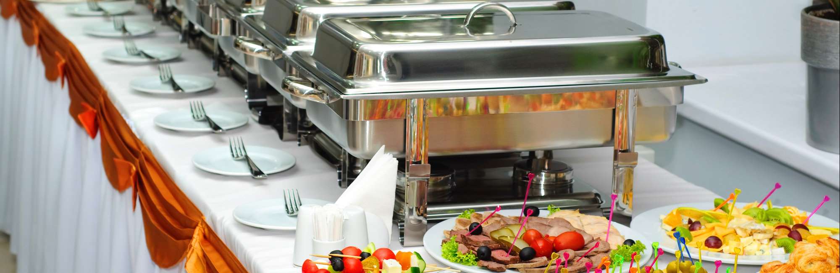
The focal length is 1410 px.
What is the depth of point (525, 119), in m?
2.10
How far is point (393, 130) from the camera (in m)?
2.06
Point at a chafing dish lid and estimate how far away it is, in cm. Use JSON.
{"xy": [486, 51], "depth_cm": 205.9}
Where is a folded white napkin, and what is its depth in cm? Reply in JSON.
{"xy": [374, 188], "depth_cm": 198.7}
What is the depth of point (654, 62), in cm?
212.5
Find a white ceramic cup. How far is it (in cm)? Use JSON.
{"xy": [303, 234], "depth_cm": 191.1}
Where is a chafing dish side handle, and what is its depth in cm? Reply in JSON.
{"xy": [305, 90], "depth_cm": 206.0}
